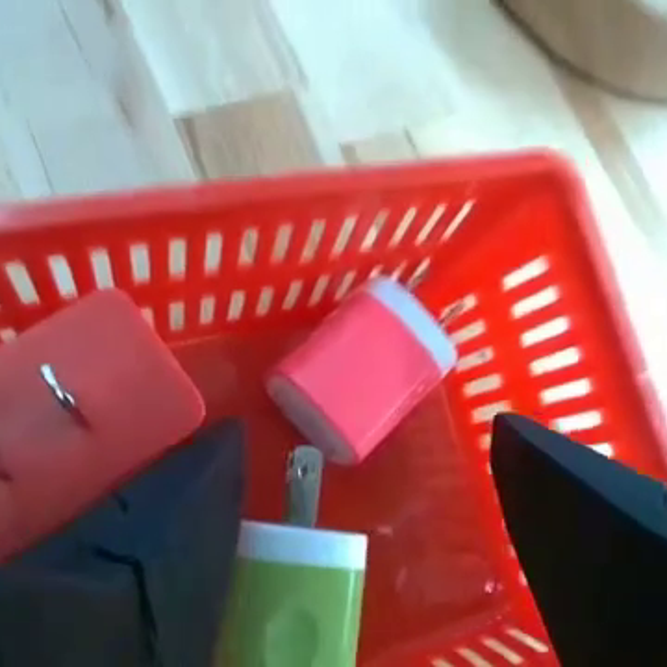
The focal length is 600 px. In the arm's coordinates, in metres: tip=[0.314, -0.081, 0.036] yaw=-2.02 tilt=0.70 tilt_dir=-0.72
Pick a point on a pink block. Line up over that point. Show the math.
Pink block: pixel (371, 362)
Where the gripper would land: (351, 450)
Offset right in the image: about 0.003 m
Offset up in the image: about 0.019 m
Image right, in the arm's axes = (cos(yaw), sin(yaw)) = (cos(-2.02), sin(-2.02)) = (-0.434, -0.901)
Image up, in the arm's axes = (-sin(yaw), cos(yaw)) = (0.901, -0.434)
Move = offset right * image right + offset up * image up = 0.003 * (-0.434, -0.901) + 0.019 * (0.901, -0.434) = (0.016, -0.011) m
New position = tip + move = (0.314, -0.081) + (0.016, -0.011) = (0.330, -0.092) m
Distance to move = sqrt(0.016^2 + (-0.011)^2) = 0.019 m
Lined up before moving (within 0.02 m)? 0.019 < 0.02, so yes
